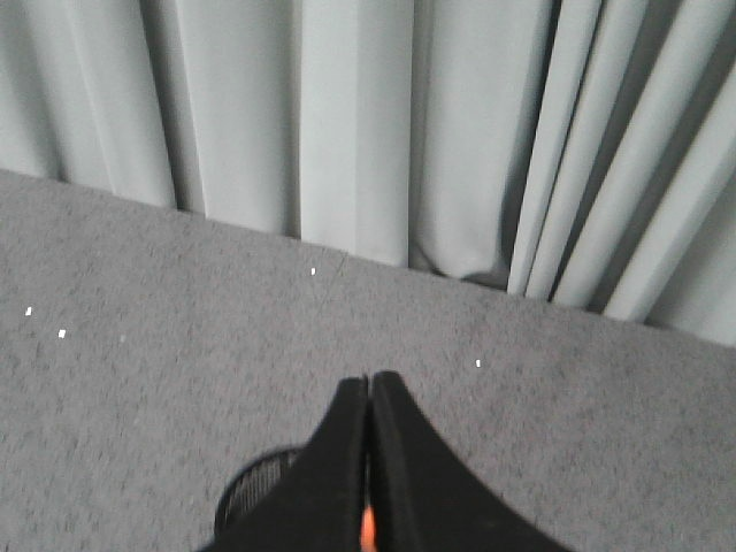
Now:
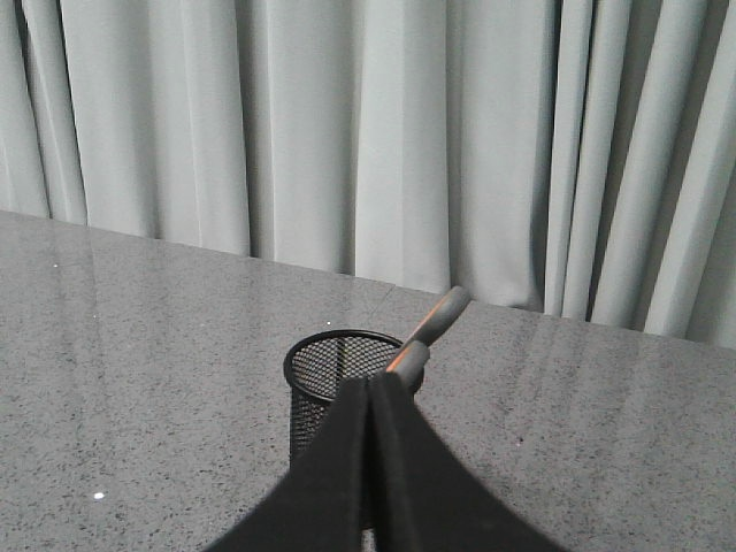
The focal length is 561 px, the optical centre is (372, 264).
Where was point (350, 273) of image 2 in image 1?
[295, 235]
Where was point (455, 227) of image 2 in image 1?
[417, 191]
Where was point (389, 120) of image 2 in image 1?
[340, 73]
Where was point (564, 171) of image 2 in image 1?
[548, 149]
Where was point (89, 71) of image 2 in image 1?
out of view
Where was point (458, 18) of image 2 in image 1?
out of view
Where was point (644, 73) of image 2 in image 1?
[663, 35]
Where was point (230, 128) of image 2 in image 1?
[133, 59]
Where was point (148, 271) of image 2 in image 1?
[51, 243]
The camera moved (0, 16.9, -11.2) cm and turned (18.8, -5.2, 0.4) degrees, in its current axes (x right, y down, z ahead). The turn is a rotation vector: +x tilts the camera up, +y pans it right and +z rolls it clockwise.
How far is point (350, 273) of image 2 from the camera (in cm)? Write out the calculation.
Match in image 1: (295, 235)
Lens distortion: small
Corrected for the turn = (295, 235) rotated by (-18.8, 5.2, -0.4) degrees = (345, 423)
Disparity in y = 423 - 273 = 150 px
Pixels from centre = 423 - 264 = 159 px
Depth = (focal length · move down - pixels from centre · move ahead) / disparity = (561 · 16.9 - 159 · (-11.2)) / 150 = (9480.9 - (-1780.8)) / 150 = 11261.7 / 150 = 75.1 cm
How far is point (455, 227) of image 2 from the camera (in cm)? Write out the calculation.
Match in image 1: (417, 191)
Lens distortion: small
Corrected for the turn = (417, 191) rotated by (-18.8, 5.2, -0.4) degrees = (470, 377)
Disparity in y = 377 - 227 = 150 px
Pixels from centre = 377 - 264 = 113 px
Depth = (focal length · move down - pixels from centre · move ahead) / disparity = (561 · 16.9 - 113 · (-11.2)) / 150 = (9480.9 - (-1265.6)) / 150 = 10746.5 / 150 = 71.6 cm
